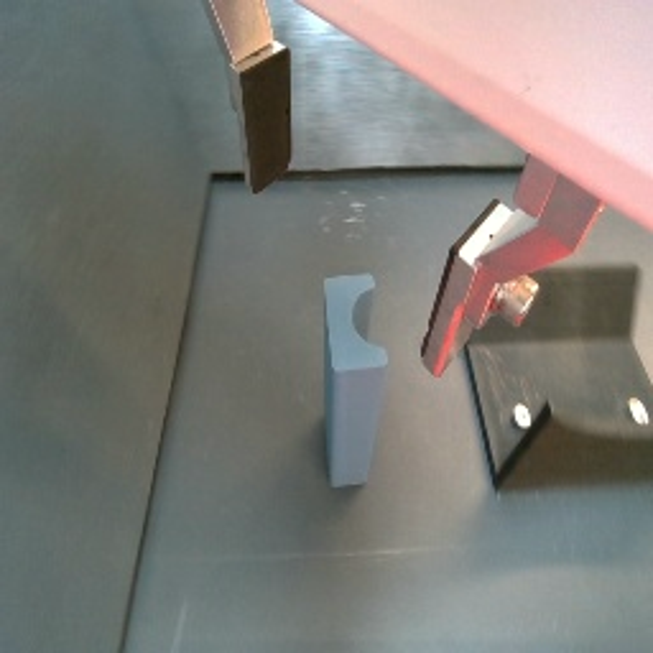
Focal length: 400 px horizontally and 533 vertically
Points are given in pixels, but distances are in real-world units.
How far does pixel <593, 521> sit from pixel <65, 417>? Round it.
Answer:
30 centimeters
Give the depth of pixel <315, 531> relative to the camera. Round it.
Answer:
23 centimeters
Distance from pixel <340, 440> to pixel <315, 531>? Round it.
Answer:
6 centimeters
Could you work out the distance between pixel <524, 238> and pixel <358, 77>? Round it.
Answer:
30 centimeters
depth from camera for pixel <261, 233>
Round it.
Answer:
34 centimeters
Please tell me the depth of pixel <358, 77> as seen from the camera. Round it.
Answer:
36 centimeters
Tell me how far into the scene pixel <340, 440> sits, measured from the camera. Round it.
Answer:
20 centimeters
Give me the depth of pixel <593, 521>. Round it.
Answer:
23 centimeters
